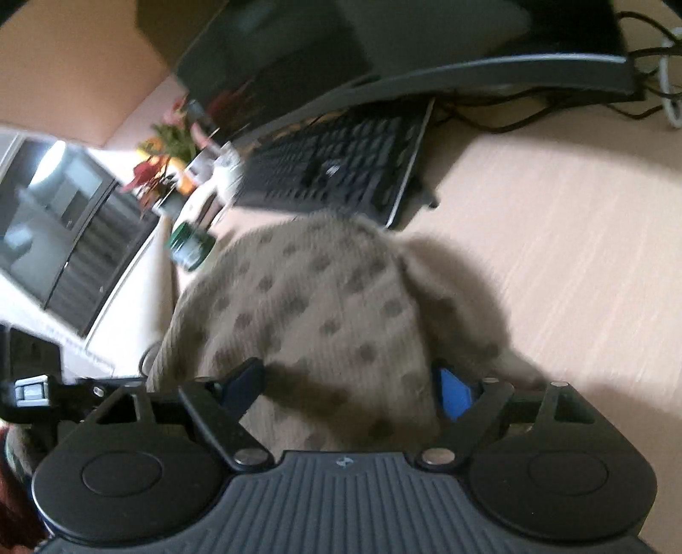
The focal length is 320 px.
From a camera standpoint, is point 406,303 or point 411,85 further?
point 411,85

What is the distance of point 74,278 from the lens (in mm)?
2160

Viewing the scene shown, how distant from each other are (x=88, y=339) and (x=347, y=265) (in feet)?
11.029

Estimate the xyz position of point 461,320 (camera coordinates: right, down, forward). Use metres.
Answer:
(0.055, 0.014, 0.146)

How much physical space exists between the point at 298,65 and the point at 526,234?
0.907ft

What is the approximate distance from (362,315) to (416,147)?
18.6cm

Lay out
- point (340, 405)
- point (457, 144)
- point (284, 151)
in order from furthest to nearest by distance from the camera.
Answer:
1. point (284, 151)
2. point (457, 144)
3. point (340, 405)

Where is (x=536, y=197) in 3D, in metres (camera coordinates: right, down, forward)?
(0.139, -0.070, 0.198)

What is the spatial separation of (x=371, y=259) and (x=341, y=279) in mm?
18

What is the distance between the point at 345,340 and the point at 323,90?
0.278 meters

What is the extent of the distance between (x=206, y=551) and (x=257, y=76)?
1.492ft

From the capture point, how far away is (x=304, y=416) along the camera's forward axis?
0.127 metres

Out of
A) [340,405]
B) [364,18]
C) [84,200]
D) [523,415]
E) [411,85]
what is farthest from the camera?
[84,200]

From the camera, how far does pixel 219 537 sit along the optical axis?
0.036 meters

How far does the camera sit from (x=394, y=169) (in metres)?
0.265

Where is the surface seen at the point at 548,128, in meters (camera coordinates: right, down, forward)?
(0.186, -0.151, 0.223)

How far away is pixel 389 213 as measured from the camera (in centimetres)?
26.2

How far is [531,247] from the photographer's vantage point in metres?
0.181

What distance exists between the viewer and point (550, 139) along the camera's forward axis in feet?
0.708

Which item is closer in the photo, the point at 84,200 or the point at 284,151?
the point at 284,151

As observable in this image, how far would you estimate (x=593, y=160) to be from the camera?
17.6 cm

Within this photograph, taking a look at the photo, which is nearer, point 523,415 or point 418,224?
point 523,415

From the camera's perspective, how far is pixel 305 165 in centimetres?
38.3
